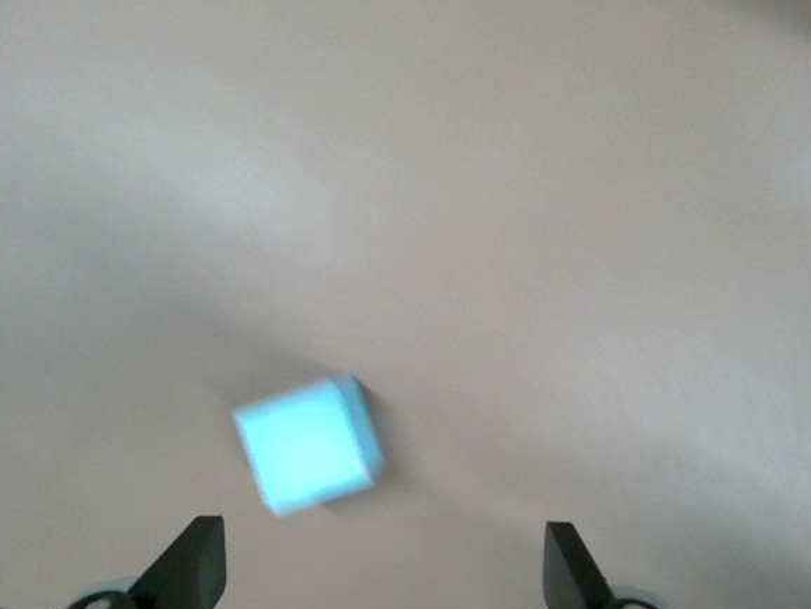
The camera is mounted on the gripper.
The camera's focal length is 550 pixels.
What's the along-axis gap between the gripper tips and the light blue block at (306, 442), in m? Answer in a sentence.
Counting only the direction the gripper points, the light blue block at (306, 442) is ahead of the jaw tips by 0.148m.
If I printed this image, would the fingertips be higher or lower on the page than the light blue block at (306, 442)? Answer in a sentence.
In the image, the fingertips appear lower than the light blue block at (306, 442).
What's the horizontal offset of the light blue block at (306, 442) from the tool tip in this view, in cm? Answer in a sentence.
The lateral offset of the light blue block at (306, 442) from the gripper fingertips is 5.5cm to the left.
